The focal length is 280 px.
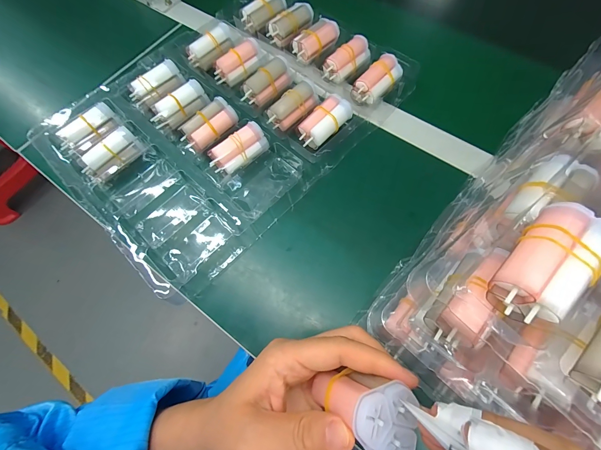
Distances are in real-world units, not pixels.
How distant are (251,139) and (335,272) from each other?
17.3 cm

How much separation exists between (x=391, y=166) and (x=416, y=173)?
29 mm

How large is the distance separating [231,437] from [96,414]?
12.8cm

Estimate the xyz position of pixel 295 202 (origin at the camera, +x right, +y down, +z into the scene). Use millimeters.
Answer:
(-6, -25, 315)

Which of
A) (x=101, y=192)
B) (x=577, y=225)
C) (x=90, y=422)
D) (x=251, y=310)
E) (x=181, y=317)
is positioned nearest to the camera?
(x=577, y=225)

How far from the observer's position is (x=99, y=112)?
324mm

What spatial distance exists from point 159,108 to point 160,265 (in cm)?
18.9

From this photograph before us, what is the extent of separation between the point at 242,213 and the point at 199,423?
18.9 centimetres

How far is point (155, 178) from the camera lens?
0.331 meters

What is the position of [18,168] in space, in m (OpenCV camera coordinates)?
(-0.773, -0.154, 0.772)

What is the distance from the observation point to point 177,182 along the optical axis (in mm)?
324

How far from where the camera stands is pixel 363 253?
29.1cm

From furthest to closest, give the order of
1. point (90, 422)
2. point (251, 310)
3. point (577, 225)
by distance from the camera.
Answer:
point (251, 310) → point (90, 422) → point (577, 225)

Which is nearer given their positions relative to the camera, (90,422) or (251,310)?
(90,422)

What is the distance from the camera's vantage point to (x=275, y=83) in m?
0.353

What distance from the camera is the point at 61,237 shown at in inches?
35.76

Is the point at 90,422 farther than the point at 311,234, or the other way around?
the point at 311,234

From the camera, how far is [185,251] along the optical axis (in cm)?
29.3

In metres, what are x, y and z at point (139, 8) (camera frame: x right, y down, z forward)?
(-0.267, -0.361, 0.469)

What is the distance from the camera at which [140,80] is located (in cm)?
34.2

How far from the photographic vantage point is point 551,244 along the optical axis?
5.72 inches

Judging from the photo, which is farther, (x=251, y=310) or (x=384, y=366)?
(x=251, y=310)

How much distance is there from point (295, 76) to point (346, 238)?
0.739 feet
